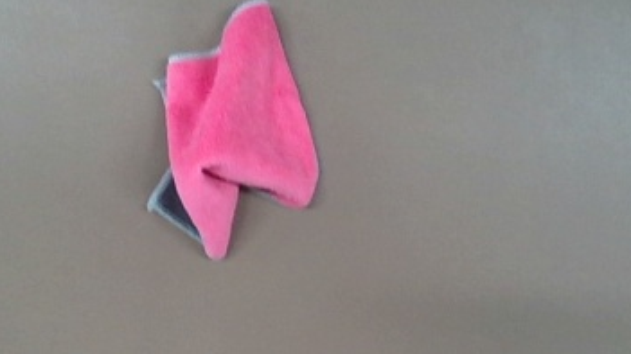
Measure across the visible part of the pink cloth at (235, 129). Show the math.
Actual span ≈ 11.3 cm
Edges: (170, 151), (303, 107)
Apparent span = √((303 - 170)² + (151 - 107)²) = 140 px
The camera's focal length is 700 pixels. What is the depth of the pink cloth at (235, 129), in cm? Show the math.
Depth = focal length × actual span / apparent span = 700 × 11.3 / 140 = 56.5 cm
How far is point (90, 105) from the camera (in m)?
0.563
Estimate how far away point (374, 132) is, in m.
0.567
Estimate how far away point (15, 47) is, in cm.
55.4
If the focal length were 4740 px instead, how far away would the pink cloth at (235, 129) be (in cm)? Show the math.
Depth = focal length × actual span / apparent span = 4740 × 11.3 / 140 = 382.6 cm
